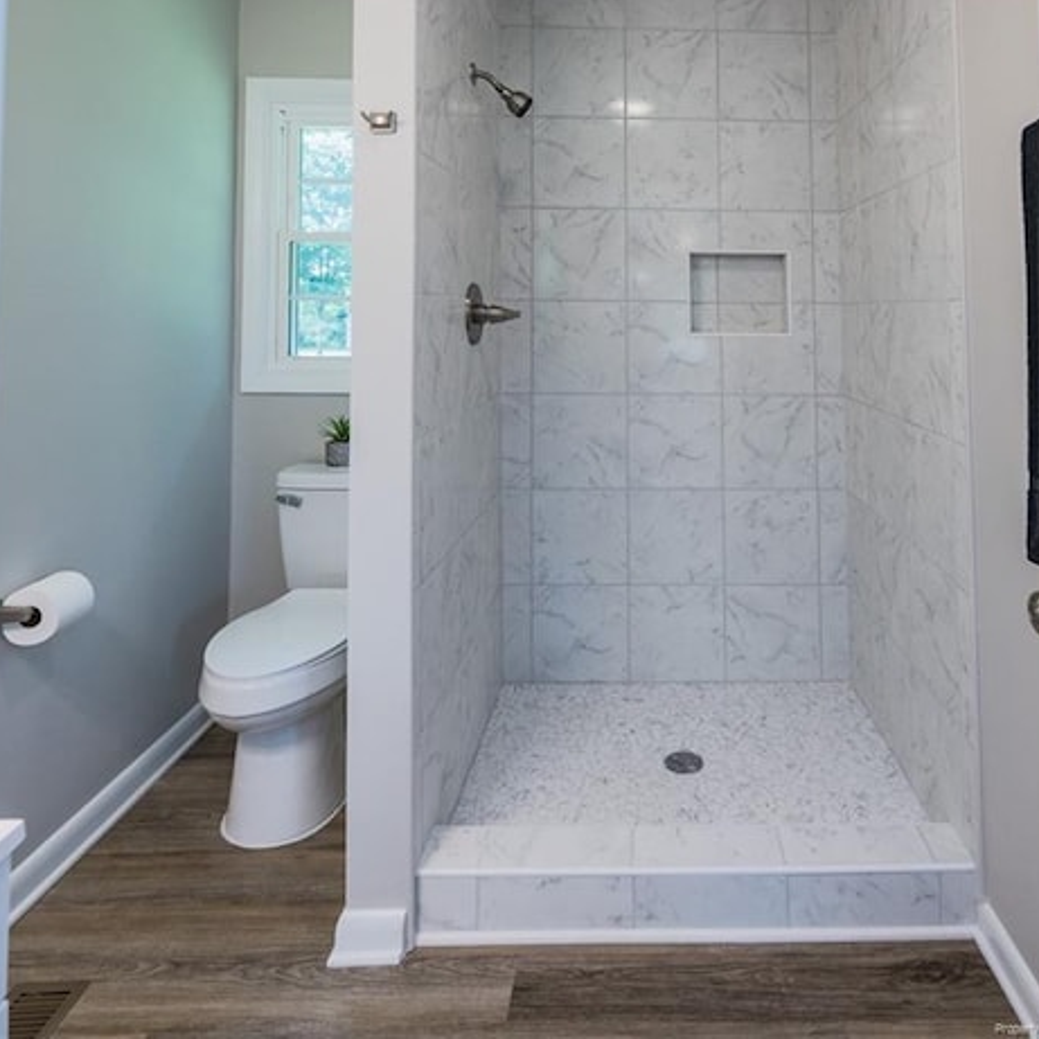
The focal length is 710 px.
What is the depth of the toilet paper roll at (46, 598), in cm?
161.9
